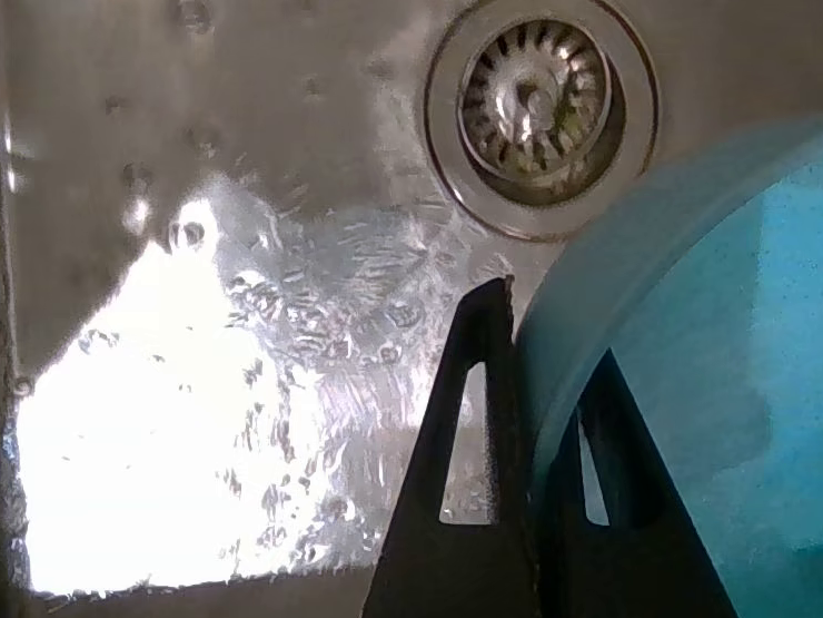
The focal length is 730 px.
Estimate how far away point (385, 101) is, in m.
0.312
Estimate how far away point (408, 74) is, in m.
0.312
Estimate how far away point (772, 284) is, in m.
0.146
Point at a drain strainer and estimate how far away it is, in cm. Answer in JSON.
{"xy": [539, 121], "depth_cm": 33.4}
